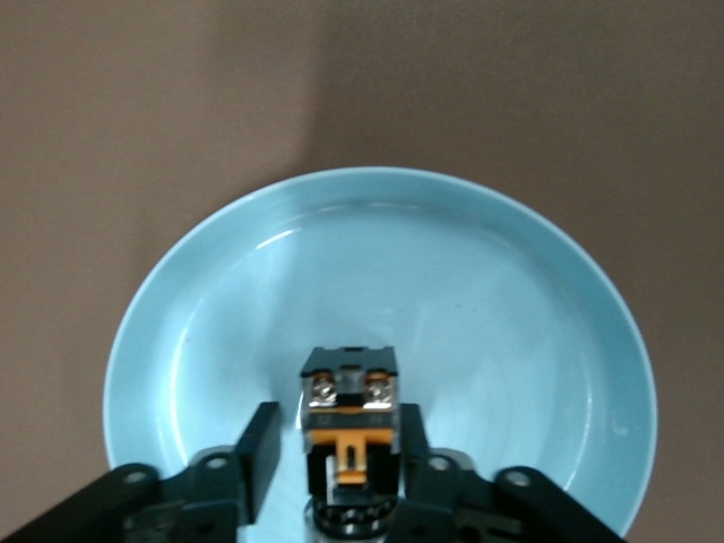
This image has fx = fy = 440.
Where along the depth axis is the spot at [606, 82], counting from the camera? No need to be exact. 137 millimetres from the camera.
What distance is the orange switch from the camera at? No need to be exact. Write n/a for anything that's not in the picture. Maybe 128 millimetres.
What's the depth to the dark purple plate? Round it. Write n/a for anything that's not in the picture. n/a
Estimate depth: the light blue plate seen at [453, 259]. No need to be exact. Write n/a for anything that's not in the picture. It's 142 millimetres away.
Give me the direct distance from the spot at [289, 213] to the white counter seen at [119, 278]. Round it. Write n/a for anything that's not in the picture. n/a
